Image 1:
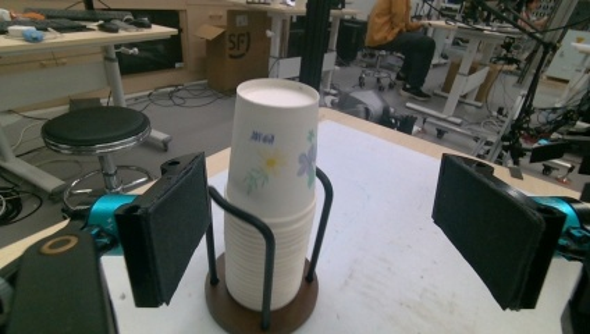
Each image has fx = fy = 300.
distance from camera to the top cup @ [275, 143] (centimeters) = 18
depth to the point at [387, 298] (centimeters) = 30
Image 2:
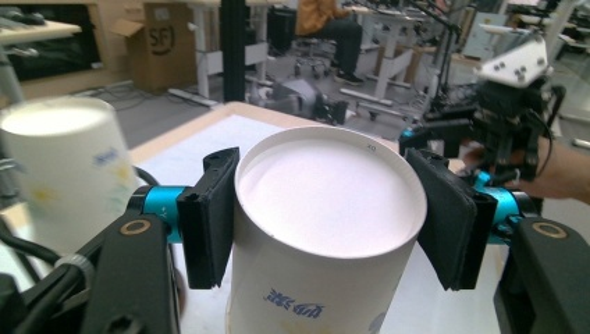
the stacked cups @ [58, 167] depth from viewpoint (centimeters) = 16
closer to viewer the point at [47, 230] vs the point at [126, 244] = point at [126, 244]
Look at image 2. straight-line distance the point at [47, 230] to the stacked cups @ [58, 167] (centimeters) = 4
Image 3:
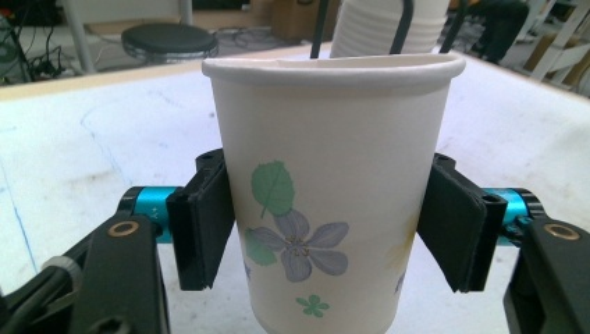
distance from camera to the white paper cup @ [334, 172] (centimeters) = 7
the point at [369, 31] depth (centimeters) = 20
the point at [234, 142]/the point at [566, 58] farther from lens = point at [566, 58]
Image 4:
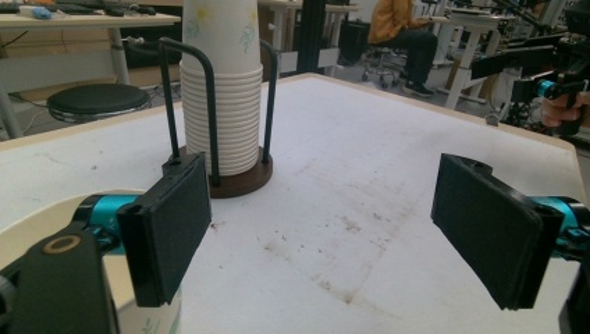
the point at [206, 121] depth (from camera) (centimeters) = 26
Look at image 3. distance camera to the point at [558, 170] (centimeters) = 29
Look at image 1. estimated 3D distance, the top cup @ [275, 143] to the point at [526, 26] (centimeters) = 162
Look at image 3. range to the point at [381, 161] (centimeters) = 7
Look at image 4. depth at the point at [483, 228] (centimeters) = 8
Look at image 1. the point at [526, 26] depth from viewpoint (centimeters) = 130
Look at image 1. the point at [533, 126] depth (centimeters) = 253
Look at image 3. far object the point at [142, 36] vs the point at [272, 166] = point at [142, 36]
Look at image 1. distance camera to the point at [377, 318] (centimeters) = 28
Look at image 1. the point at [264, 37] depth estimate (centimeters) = 260
